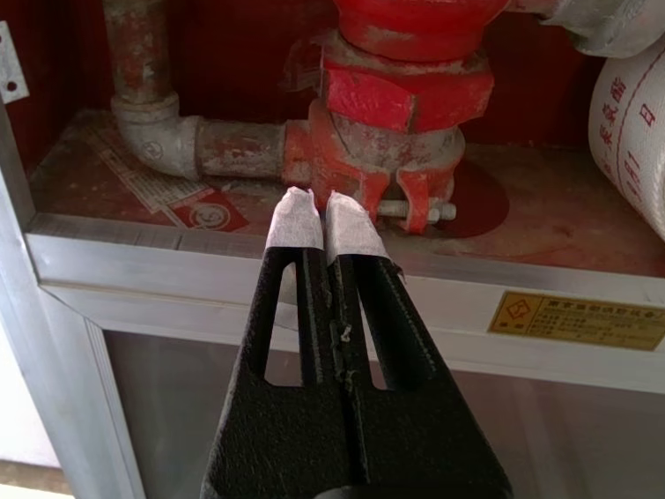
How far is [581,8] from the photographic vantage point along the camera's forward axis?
0.270 metres

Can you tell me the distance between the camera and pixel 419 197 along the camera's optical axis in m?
0.316

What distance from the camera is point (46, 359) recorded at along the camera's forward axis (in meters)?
0.375

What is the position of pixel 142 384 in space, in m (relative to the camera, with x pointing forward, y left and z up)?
(0.393, 0.134, -0.095)

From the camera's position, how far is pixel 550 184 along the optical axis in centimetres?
39.8

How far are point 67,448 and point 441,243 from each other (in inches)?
13.85

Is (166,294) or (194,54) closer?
(166,294)

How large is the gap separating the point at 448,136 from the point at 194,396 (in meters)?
0.244

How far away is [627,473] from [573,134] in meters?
0.246

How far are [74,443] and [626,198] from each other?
17.26 inches

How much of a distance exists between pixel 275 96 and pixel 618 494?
0.392 m

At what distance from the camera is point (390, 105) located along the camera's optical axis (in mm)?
287

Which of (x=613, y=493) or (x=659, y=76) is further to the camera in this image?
(x=613, y=493)

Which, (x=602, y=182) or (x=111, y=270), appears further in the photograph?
(x=602, y=182)

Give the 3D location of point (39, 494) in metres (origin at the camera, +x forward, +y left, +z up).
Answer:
(0.958, 0.512, -0.427)

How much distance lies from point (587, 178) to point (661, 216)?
0.309 ft

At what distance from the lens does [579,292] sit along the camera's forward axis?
311 mm

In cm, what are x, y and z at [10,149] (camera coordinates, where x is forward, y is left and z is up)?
(27.6, 16.5, 5.1)

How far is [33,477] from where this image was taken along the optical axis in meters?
0.961

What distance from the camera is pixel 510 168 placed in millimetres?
410

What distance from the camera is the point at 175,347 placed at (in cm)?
36.0
